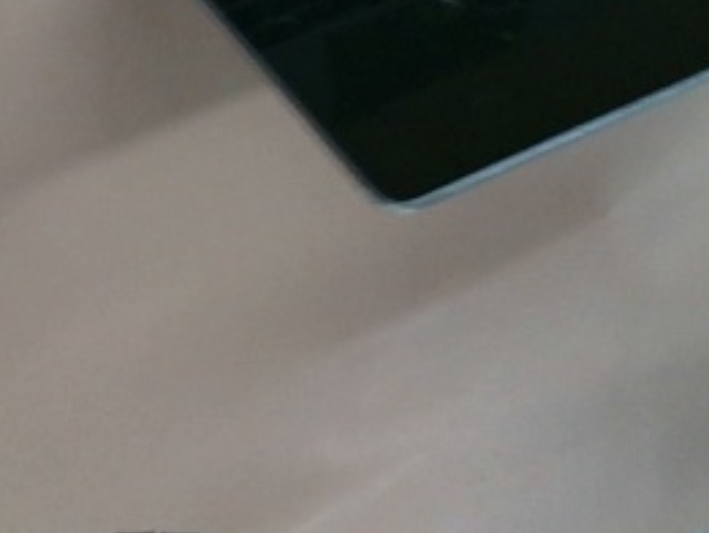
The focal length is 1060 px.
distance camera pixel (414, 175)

Approximately 0.258 m.

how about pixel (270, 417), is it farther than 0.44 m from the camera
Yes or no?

yes

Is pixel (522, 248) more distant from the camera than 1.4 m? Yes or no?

no

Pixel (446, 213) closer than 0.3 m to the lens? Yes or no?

no

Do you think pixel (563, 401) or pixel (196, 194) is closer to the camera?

Pixel (196, 194) is closer.

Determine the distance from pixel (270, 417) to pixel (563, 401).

Roughly 0.210 m in a straight line.

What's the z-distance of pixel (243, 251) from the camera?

That's 0.507 m.

